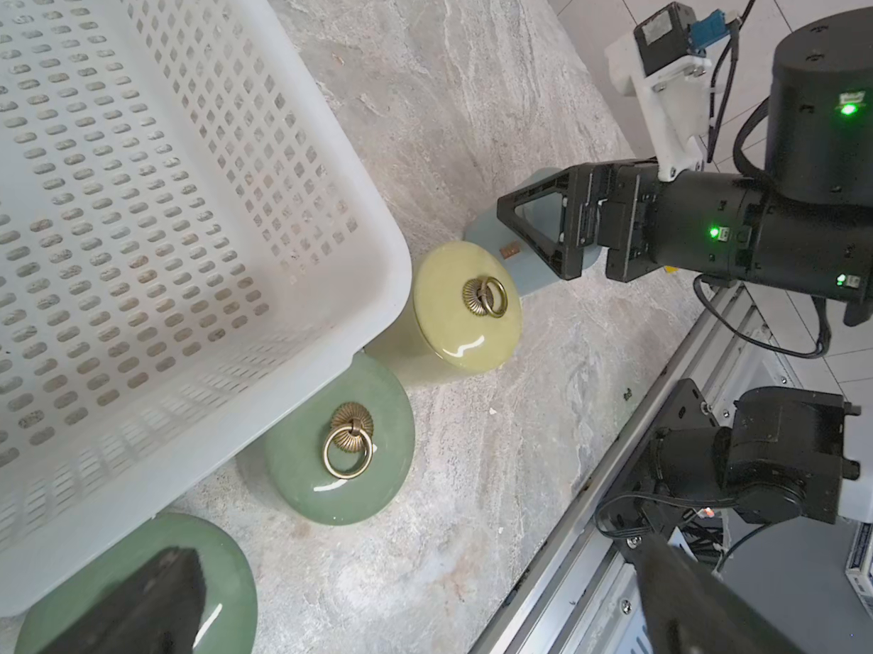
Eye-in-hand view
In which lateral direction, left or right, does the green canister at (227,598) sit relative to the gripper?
Left.

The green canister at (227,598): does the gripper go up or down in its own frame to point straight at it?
Down.

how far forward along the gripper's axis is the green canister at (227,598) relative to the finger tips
5.2 centimetres.

